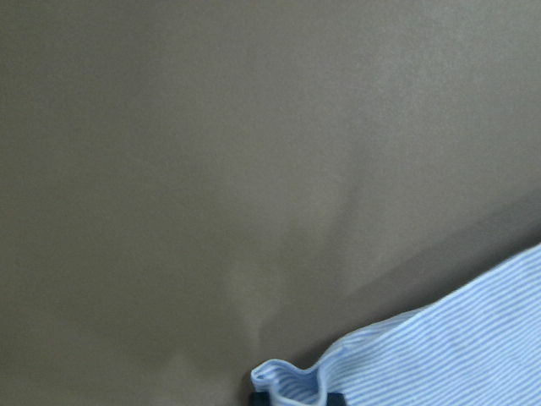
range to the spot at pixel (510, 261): 16 cm.
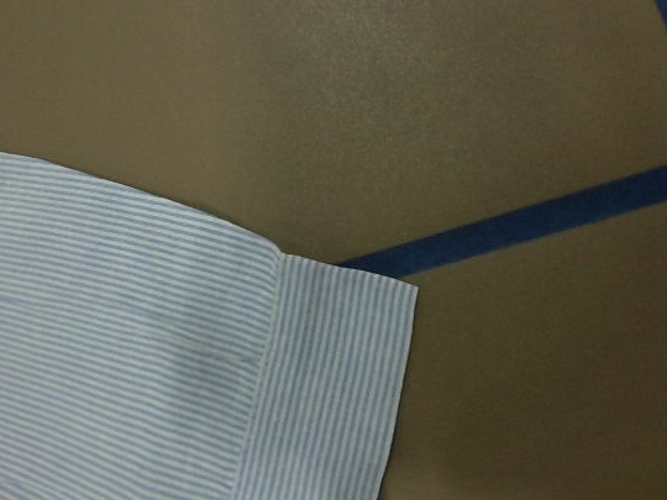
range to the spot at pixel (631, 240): 17 cm.
